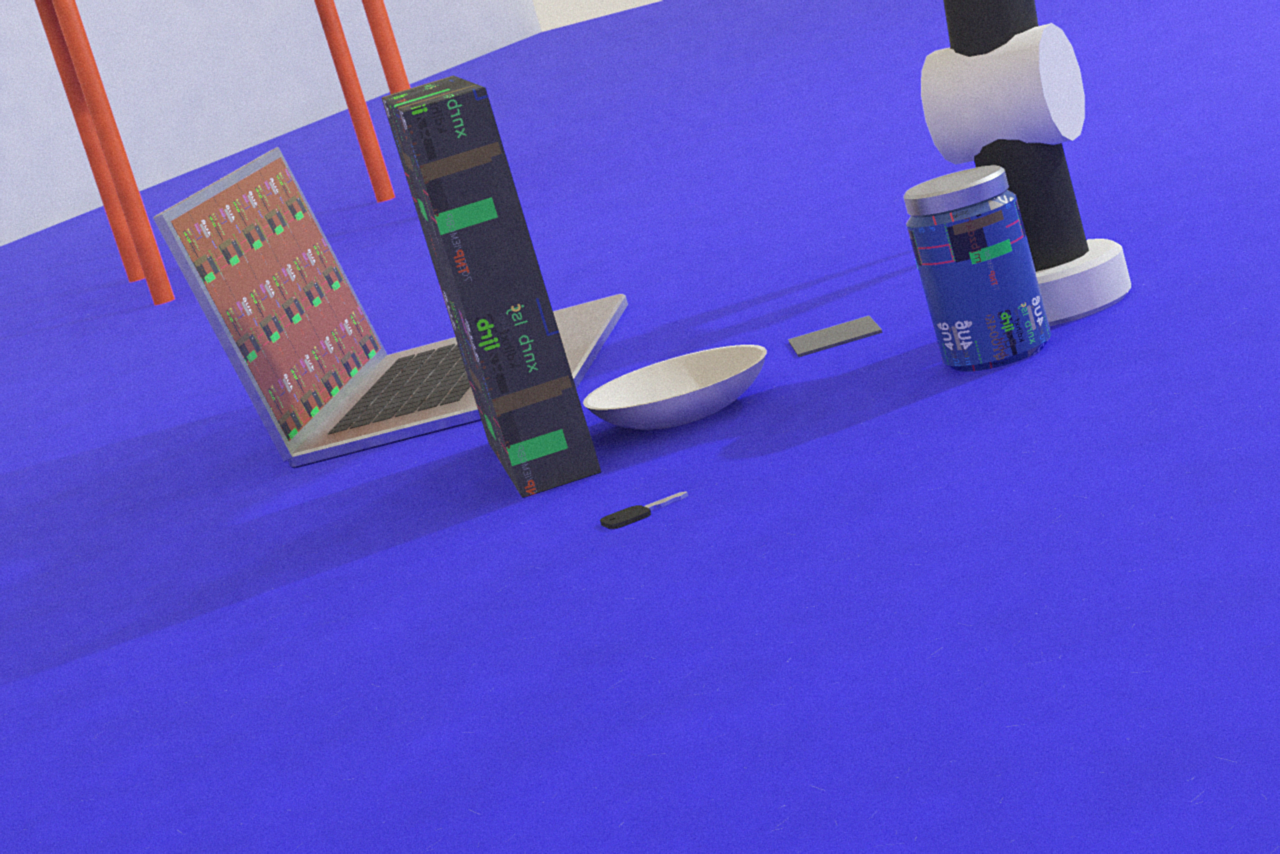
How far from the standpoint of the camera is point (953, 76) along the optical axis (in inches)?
66.94

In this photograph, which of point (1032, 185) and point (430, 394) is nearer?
point (1032, 185)

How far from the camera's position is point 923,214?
1.626 meters

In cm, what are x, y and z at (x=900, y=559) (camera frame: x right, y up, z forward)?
(13.3, -6.8, 129.7)

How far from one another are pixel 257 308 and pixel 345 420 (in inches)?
4.51

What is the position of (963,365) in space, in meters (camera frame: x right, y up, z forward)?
(0.209, 0.040, 1.644)

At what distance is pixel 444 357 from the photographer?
86.88 inches

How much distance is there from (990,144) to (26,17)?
3.820m

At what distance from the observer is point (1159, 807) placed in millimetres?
917

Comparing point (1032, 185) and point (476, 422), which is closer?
point (1032, 185)

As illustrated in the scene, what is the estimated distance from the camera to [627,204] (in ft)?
9.611

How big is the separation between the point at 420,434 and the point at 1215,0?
162.5cm

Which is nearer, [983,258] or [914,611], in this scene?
[914,611]

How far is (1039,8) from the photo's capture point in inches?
146.55

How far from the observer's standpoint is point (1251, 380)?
1435mm

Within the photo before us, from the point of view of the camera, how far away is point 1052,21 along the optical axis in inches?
138.02

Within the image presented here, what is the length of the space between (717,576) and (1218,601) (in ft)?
1.090
